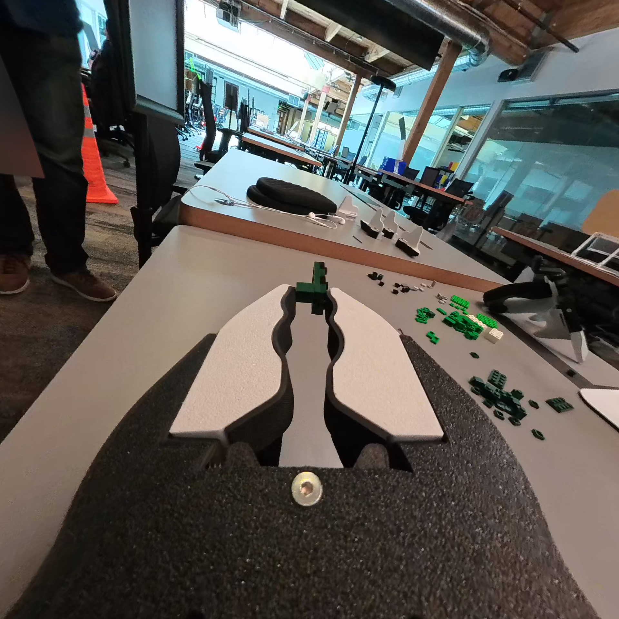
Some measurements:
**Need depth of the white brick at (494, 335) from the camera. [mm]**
391 mm

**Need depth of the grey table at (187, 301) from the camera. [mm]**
257 mm

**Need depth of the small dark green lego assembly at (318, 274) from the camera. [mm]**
148 mm

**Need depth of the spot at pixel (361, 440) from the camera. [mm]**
68 mm

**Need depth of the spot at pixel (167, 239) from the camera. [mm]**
351 mm

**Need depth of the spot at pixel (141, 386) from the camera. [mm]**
171 mm

